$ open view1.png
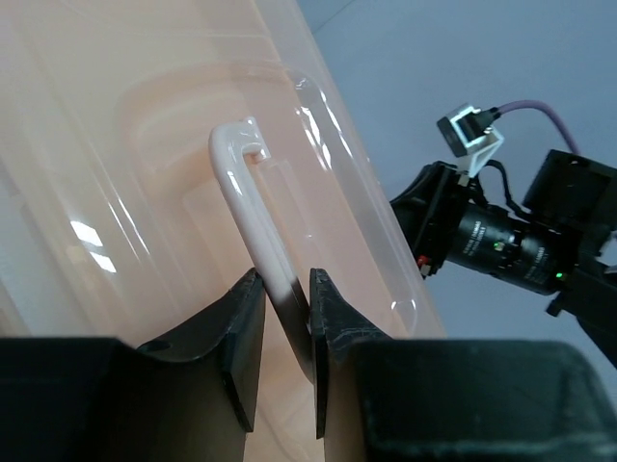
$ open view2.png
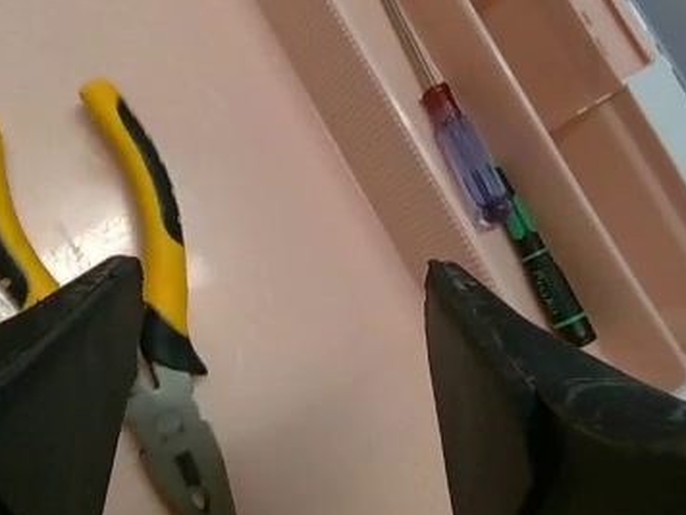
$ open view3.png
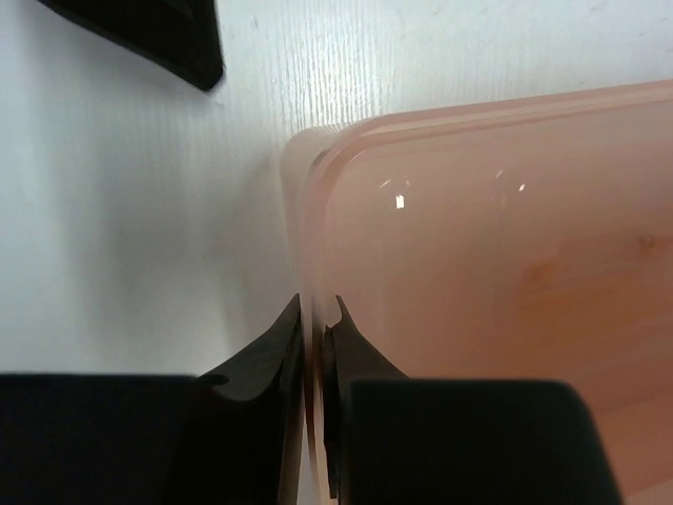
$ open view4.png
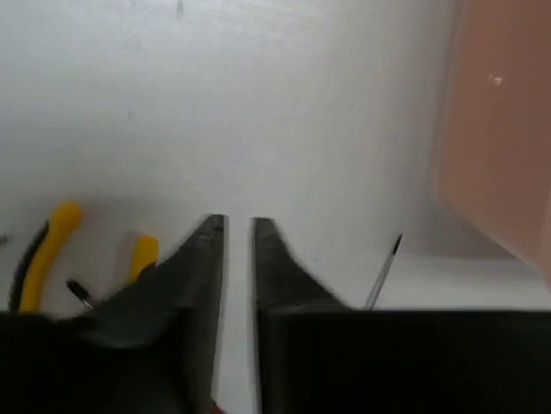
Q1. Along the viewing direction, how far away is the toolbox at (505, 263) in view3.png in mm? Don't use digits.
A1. Two hundred seventy millimetres.

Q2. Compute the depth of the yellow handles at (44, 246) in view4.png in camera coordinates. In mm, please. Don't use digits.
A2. Two hundred thirty-seven millimetres.

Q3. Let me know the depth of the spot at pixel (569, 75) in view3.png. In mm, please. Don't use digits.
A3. Two hundred sixty-seven millimetres.

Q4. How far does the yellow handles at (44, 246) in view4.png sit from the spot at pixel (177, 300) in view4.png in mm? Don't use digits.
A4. One hundred seventy-three millimetres.

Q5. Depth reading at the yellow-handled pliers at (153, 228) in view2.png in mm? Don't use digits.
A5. Two hundred twenty-nine millimetres.

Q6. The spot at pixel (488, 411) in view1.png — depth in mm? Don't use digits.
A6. Thirty millimetres.

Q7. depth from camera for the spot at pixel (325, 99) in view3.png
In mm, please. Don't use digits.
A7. Two hundred forty-three millimetres.

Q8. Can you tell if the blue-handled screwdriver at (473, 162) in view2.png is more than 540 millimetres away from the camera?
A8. No.

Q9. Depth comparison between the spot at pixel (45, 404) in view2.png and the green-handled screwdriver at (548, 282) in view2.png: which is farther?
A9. The green-handled screwdriver at (548, 282) in view2.png.

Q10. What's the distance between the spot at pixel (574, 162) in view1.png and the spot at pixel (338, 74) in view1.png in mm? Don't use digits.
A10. Three hundred sixty-one millimetres.

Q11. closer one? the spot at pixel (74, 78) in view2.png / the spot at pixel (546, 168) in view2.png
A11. The spot at pixel (74, 78) in view2.png.

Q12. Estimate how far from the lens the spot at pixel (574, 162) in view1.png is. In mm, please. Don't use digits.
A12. Two hundred ninety-one millimetres.

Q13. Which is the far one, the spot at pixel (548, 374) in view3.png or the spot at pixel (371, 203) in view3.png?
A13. The spot at pixel (548, 374) in view3.png.

